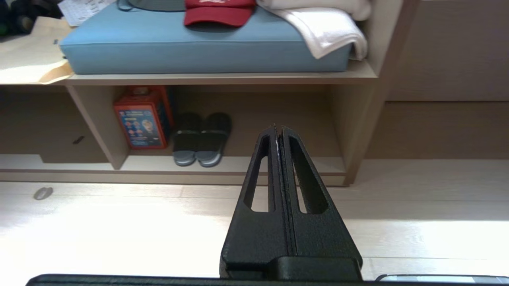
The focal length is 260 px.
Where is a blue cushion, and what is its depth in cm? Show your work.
Position in the image: (136, 41)
Opposite edges: (64, 38), (302, 38)
Span in pixels = 302 - 64 = 238 px
True span ≈ 58.4 cm
Distance = focal length × true span / span in pixels = 260 × 58.4 / 238 = 63.8 cm
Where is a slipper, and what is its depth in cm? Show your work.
Position in the image: (214, 135)
Opposite edges: (200, 135), (225, 144)
Span in pixels = √((225 - 200)² + (144 - 135)²) = 27 px
True span ≈ 9.9 cm
Distance = focal length × true span / span in pixels = 260 × 9.9 / 27 = 95.3 cm
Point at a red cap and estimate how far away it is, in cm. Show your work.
Position in the image: (228, 12)
Opposite edges: (185, 13), (251, 13)
Span in pixels = 251 - 185 = 66 px
True span ≈ 16.7 cm
Distance = focal length × true span / span in pixels = 260 × 16.7 / 66 = 65.8 cm
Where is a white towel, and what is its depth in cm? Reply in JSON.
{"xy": [326, 26], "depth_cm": 60.0}
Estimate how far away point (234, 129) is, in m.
1.04
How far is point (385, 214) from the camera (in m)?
0.84
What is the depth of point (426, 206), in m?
0.85
